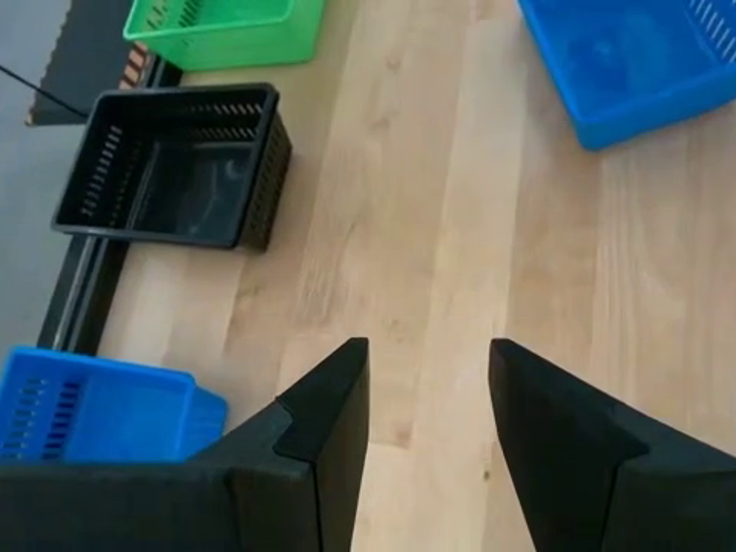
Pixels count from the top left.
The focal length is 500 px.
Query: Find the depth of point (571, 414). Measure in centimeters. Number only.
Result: 6.8
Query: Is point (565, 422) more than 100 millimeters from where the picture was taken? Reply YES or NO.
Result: NO
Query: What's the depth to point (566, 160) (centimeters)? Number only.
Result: 30.4
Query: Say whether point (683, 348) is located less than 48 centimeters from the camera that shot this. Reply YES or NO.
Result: YES
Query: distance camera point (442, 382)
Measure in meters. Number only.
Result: 0.289
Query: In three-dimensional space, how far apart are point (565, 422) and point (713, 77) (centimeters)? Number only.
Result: 24.7
